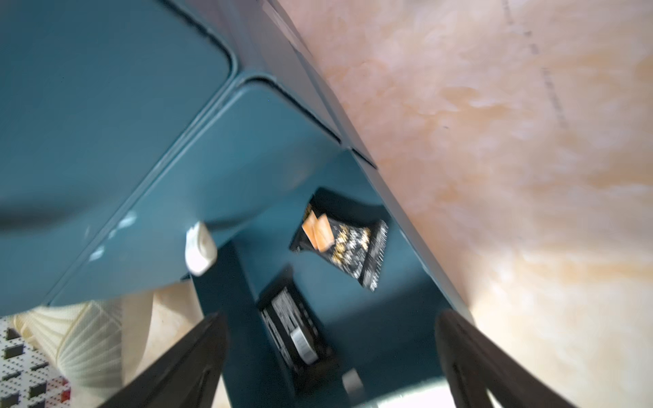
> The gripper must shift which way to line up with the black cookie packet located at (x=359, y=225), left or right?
right
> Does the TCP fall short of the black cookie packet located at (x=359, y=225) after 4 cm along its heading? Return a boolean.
true
